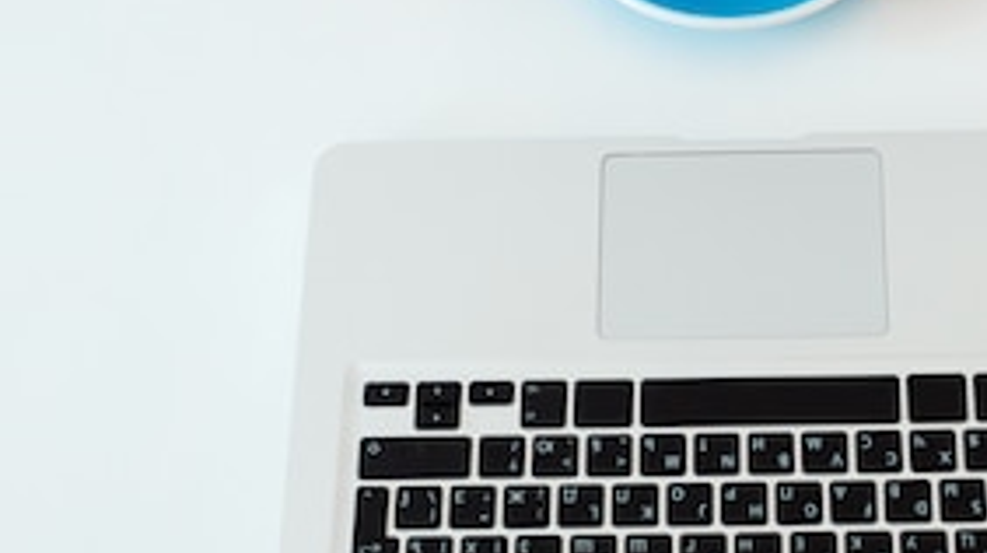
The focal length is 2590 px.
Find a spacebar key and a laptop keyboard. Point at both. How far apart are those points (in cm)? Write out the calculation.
Spacebar key: at (775, 400), depth: about 88.7 cm
Laptop keyboard: at (747, 523), depth: about 87.1 cm
Gap in the image plane: about 4.1 cm
Depth gap = 88.7 - 87.1 = 1.6 cm
Total distance = sqrt(gap in the image plane^2 + depth gap^2) = sqrt(4.1^2 + 1.6^2) = 4.4 cm
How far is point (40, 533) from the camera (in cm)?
90.2
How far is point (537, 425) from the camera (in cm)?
88.7
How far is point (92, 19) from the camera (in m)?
0.995
